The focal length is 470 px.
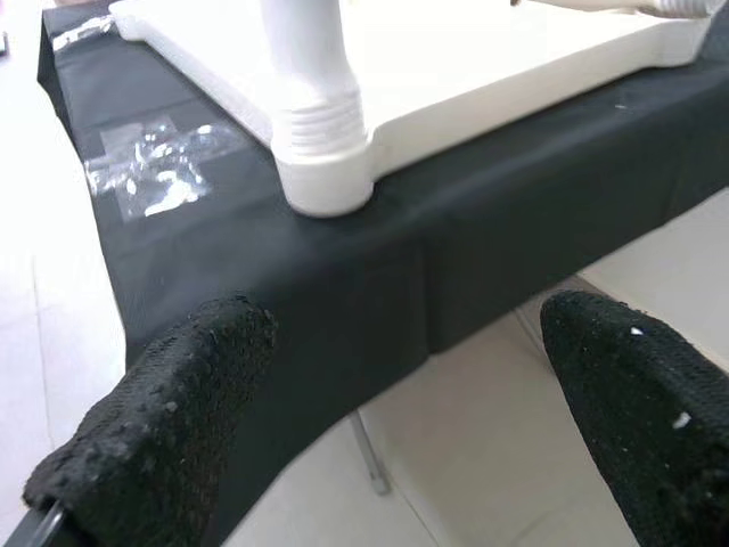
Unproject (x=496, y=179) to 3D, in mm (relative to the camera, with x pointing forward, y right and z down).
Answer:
(248, 66, -49)

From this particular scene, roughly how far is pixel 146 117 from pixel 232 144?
76mm

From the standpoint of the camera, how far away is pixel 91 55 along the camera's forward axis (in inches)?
15.85

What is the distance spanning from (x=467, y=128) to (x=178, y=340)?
22.7 cm

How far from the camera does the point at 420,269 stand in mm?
243

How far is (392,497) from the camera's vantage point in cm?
82.1

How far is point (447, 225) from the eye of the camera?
23.7 centimetres

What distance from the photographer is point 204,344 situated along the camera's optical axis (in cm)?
7.4

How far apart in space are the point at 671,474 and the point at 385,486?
84.9cm

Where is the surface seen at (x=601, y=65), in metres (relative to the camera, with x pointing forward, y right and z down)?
(0.299, 0.148, -0.133)

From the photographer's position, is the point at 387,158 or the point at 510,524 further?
the point at 510,524

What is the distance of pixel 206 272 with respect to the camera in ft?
0.661

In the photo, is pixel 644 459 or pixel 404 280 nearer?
pixel 644 459

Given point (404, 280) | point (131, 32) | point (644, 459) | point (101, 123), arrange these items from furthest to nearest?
point (131, 32) > point (101, 123) > point (404, 280) > point (644, 459)

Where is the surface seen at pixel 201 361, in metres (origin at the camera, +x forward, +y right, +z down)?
(0.071, -0.027, 0.014)

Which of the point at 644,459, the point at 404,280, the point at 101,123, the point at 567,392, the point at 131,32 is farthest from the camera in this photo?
the point at 131,32

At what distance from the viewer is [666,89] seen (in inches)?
12.03

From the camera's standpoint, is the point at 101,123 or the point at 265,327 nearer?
the point at 265,327

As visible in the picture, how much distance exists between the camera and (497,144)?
26.8 cm

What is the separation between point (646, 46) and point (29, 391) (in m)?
1.242

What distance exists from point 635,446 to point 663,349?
15 millimetres

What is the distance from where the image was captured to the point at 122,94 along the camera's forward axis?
0.333m

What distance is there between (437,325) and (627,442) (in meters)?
0.205
